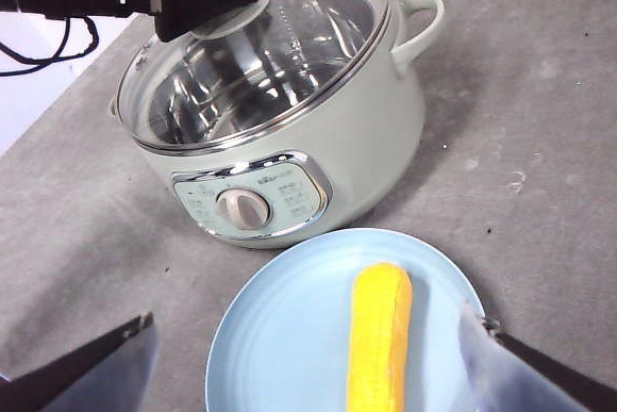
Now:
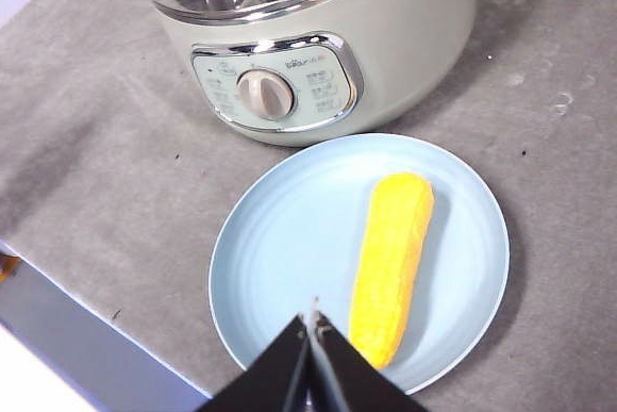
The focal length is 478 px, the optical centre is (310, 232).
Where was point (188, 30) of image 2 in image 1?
[167, 161]
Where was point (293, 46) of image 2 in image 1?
[263, 165]
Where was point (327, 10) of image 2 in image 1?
[290, 132]
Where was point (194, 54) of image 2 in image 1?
[174, 181]
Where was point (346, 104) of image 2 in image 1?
[318, 207]
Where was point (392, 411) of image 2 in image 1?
on the gripper
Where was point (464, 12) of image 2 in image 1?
[413, 113]
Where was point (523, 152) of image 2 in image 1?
[489, 231]
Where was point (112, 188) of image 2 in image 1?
[106, 308]
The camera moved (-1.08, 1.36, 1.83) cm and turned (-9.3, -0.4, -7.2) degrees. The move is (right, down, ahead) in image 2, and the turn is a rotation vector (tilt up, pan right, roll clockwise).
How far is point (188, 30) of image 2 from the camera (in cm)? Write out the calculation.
Match in image 1: (167, 161)
Lens distortion: small
Without the rotation = (167, 161) rotated by (9.3, 0.4, 7.2) degrees = (180, 61)
Disparity in y = 61 - 30 = 31 px
Pixels from centre = 61 - 232 = -171 px
Depth = (focal length · move down - pixels from centre · move ahead) / disparity = (478 · 1.36 - (-171) · 1.83) / 31 = (650.08 - (-312.93)) / 31 = 963.01 / 31 = 31.1 cm
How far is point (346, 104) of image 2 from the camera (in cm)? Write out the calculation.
Match in image 1: (318, 207)
Lens distortion: small
Without the rotation = (318, 207) rotated by (9.3, 0.4, 7.2) degrees = (330, 129)
Disparity in y = 129 - 104 = 25 px
Pixels from centre = 129 - 232 = -103 px
Depth = (focal length · move down - pixels from centre · move ahead) / disparity = (478 · 1.36 - (-103) · 1.83) / 25 = (650.08 - (-188.49)) / 25 = 838.57 / 25 = 33.5 cm
